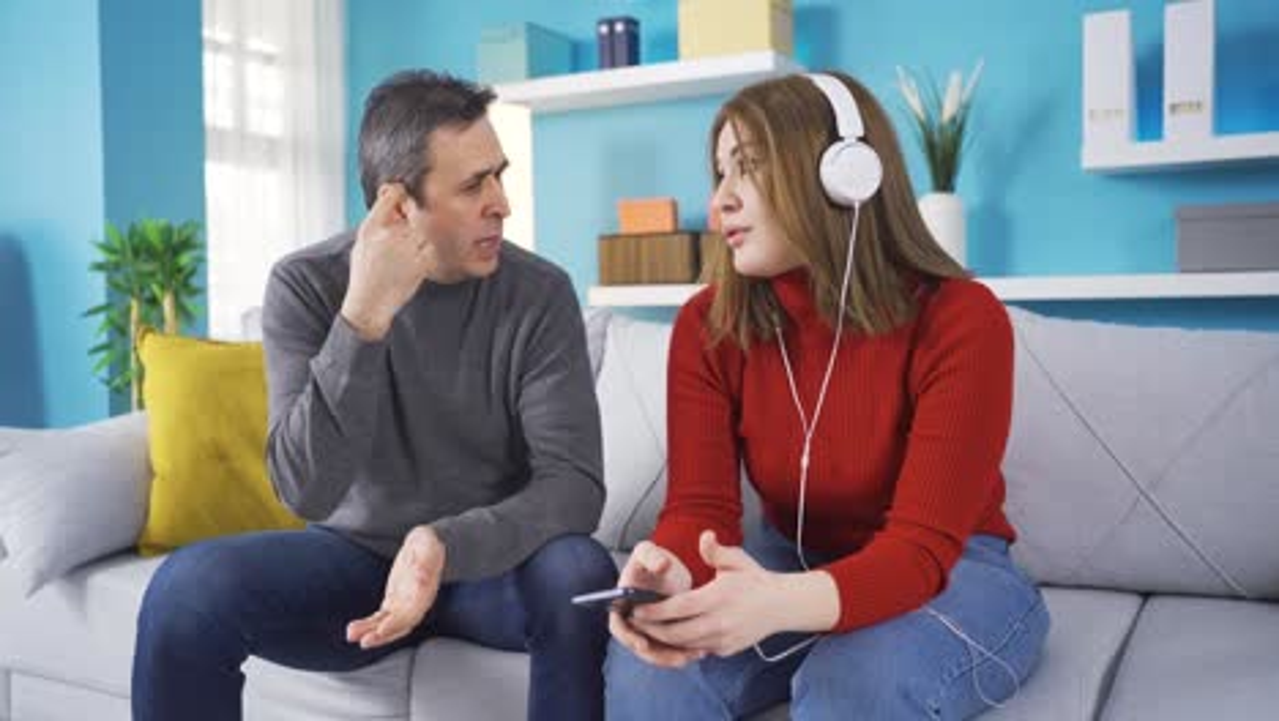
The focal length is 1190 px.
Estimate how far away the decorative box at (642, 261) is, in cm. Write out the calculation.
Edges: (597, 259), (700, 256)
Actual size ≈ 31.7 cm
Apparent size = √((700 − 597)² + (259 − 256)²) = 103 px
Depth = focal length × actual size / apparent size = 1190 × 31.7 / 103 = 366.2 cm
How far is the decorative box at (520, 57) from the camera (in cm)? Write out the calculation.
Edges: (476, 59), (575, 45)
Actual size ≈ 32.5 cm
Apparent size = √((575 − 476)² + (59 − 45)²) = 100 px
Depth = focal length × actual size / apparent size = 1190 × 32.5 / 100 = 386.8 cm
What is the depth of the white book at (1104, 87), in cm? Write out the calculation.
Edges: (1107, 11), (1107, 147)
Actual size ≈ 35.1 cm
Apparent size = 147 − 11 = 136 px
Depth = focal length × actual size / apparent size = 1190 × 35.1 / 136 = 307.1 cm
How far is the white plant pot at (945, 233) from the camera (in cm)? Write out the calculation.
Edges: (951, 193), (961, 266)
Actual size ≈ 20.2 cm
Apparent size = √((961 − 951)² + (266 − 193)²) = 74 px
Depth = focal length × actual size / apparent size = 1190 × 20.2 / 74 = 324.8 cm
